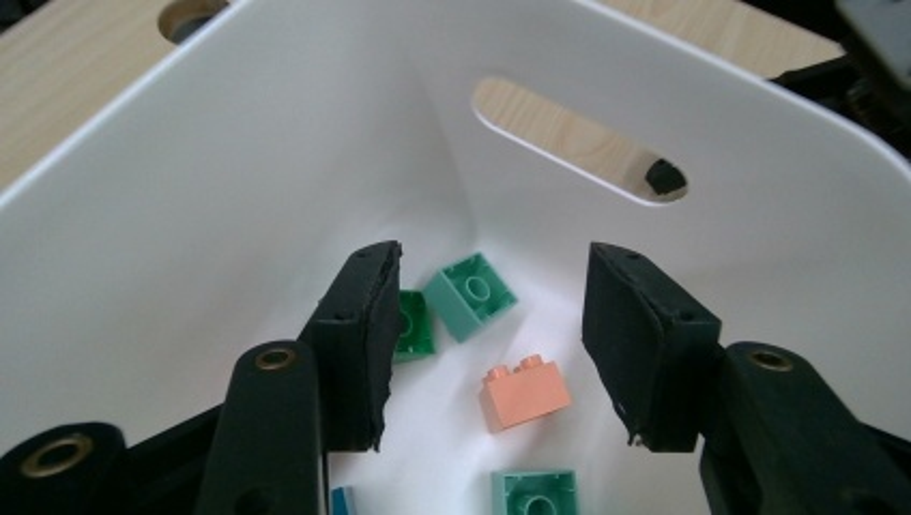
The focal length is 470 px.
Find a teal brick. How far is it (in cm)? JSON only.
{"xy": [469, 295], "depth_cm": 21.5}
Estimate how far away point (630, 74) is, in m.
0.135
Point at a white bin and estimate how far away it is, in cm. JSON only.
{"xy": [299, 144], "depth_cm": 16.6}
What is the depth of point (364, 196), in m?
0.226
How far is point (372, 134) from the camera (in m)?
0.193
